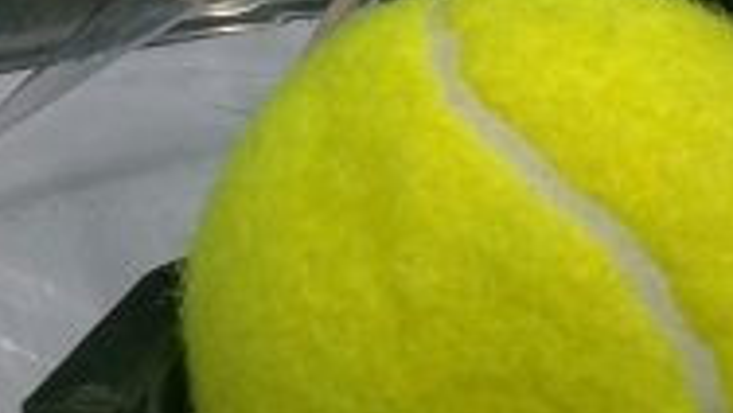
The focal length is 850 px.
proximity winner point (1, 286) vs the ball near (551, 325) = the ball near (551, 325)
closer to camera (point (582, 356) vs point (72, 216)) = point (582, 356)
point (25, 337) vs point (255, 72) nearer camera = point (25, 337)
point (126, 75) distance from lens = 46.0 centimetres
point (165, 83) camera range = 46.1 centimetres
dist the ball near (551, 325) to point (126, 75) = 43.7 centimetres
